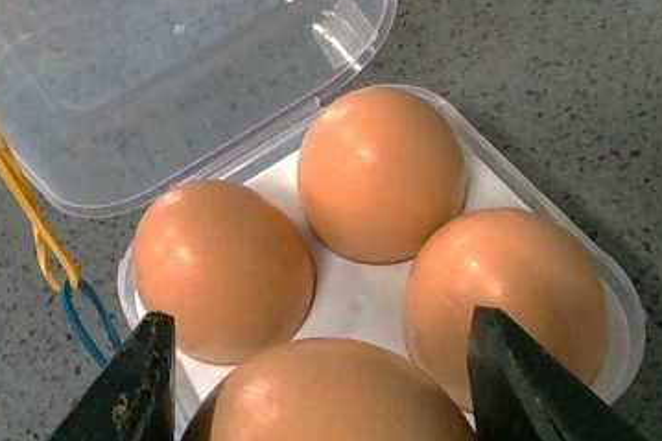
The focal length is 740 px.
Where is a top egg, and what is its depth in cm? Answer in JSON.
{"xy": [380, 166], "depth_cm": 16.6}
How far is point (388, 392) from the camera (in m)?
0.09
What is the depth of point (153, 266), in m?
0.16
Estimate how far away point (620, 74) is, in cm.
22.9
